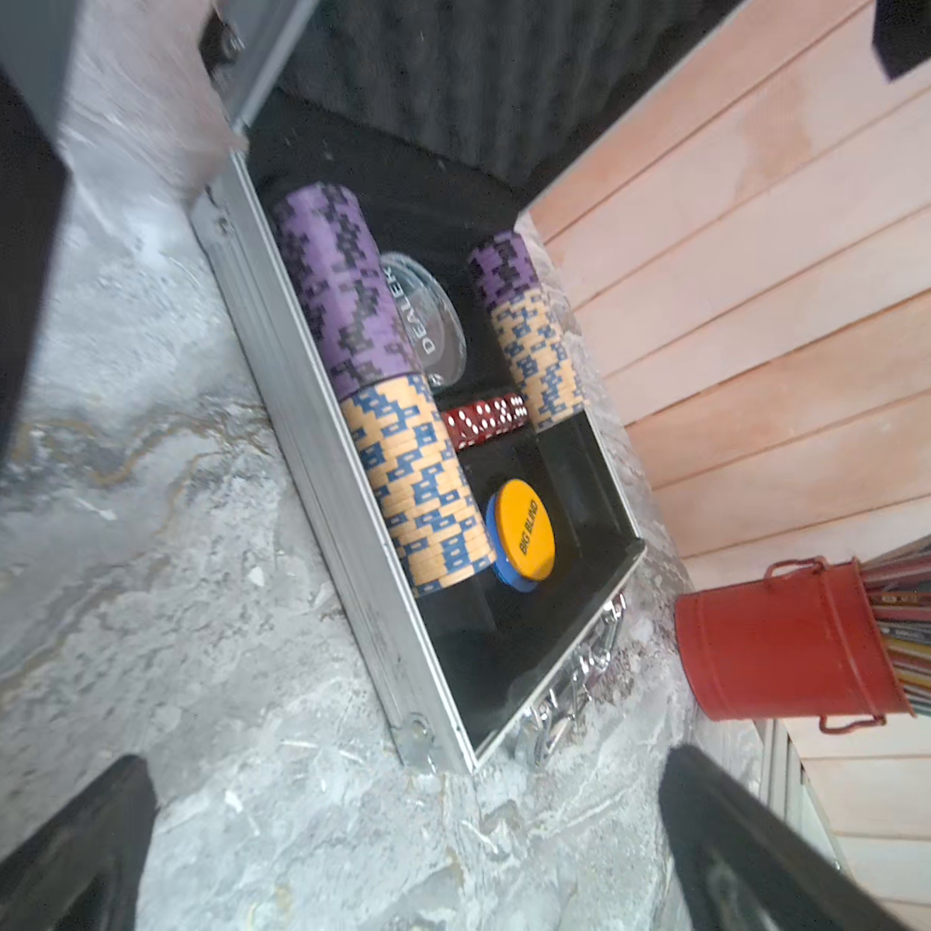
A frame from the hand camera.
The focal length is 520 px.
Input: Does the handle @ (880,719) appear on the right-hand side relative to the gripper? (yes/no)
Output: Yes.
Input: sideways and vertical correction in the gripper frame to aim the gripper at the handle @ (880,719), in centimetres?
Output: Right 30.1 centimetres; down 19.1 centimetres.
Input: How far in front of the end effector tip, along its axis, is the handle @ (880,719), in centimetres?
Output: About 16.8 centimetres.
